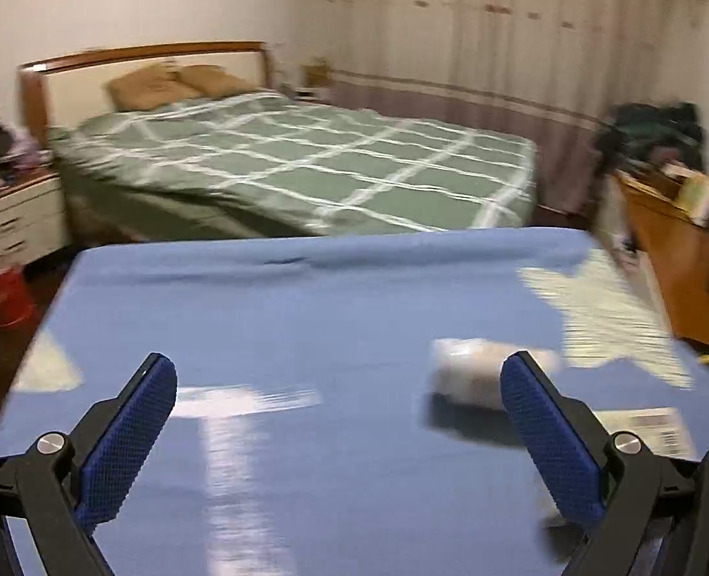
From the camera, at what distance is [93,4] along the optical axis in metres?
1.426

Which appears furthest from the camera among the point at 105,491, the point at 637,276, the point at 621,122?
the point at 621,122

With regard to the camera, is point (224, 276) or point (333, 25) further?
point (333, 25)

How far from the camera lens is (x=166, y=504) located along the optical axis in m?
0.190

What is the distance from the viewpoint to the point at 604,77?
2.164 meters

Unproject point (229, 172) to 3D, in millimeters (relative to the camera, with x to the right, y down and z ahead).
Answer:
(-400, -369, 1205)

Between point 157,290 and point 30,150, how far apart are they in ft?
5.848

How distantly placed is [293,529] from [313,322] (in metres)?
0.184

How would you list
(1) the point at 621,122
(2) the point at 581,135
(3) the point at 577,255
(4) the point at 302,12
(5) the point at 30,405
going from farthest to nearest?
(4) the point at 302,12, (2) the point at 581,135, (1) the point at 621,122, (3) the point at 577,255, (5) the point at 30,405

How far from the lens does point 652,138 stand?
64.69 inches

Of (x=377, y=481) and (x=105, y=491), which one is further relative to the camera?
(x=377, y=481)

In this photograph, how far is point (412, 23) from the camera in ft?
8.663

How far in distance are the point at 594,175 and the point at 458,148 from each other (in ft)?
4.188

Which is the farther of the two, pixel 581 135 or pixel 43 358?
pixel 581 135

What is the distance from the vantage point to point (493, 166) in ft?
4.850

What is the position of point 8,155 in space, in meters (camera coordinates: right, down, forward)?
(-1.504, -0.537, 1.180)

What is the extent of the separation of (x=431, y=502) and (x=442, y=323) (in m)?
0.177

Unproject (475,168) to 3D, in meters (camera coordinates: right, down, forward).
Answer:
(0.463, -0.445, 1.423)

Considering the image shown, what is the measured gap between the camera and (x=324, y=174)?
1234 mm

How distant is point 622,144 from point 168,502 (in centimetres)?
249.7

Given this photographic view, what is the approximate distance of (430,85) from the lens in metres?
2.819

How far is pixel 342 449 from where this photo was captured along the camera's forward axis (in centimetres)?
24.3

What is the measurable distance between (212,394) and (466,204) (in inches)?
37.57
